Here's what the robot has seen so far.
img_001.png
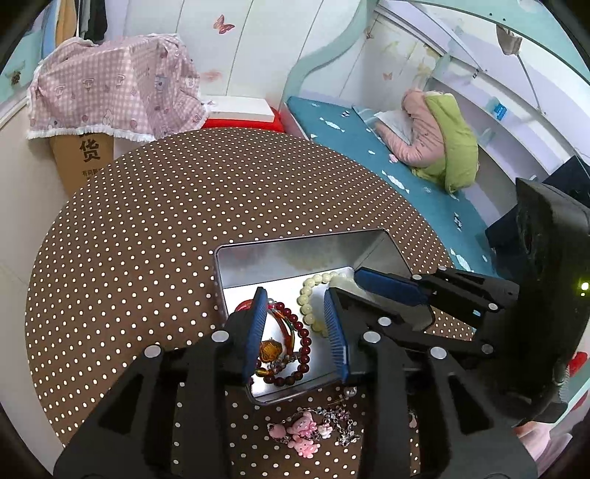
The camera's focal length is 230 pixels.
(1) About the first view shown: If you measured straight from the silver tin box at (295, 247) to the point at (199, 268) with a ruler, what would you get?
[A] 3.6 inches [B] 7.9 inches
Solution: [A]
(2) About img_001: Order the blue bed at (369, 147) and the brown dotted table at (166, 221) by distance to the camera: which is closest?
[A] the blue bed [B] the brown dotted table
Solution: [B]
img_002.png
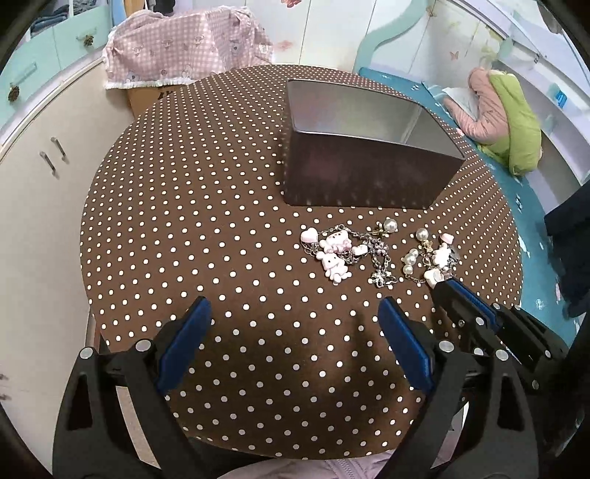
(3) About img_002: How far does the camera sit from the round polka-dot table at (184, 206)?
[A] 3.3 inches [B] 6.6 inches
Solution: [B]
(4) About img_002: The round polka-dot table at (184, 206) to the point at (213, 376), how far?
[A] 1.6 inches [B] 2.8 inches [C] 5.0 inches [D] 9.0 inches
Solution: [C]
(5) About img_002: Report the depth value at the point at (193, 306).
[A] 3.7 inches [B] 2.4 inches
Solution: [A]
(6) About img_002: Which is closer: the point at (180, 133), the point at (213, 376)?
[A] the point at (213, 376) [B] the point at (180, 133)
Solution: [A]
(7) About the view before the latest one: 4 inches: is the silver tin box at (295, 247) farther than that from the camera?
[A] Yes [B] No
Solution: [A]
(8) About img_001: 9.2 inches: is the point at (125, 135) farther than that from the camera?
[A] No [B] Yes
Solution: [B]
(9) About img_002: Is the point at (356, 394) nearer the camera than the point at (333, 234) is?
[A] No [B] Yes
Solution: [B]
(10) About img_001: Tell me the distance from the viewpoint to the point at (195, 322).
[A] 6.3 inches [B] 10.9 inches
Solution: [A]
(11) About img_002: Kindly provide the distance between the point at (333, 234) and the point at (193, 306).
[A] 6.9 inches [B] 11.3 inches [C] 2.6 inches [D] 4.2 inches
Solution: [D]
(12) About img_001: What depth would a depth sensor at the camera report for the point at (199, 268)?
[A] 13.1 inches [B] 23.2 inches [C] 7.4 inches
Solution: [C]
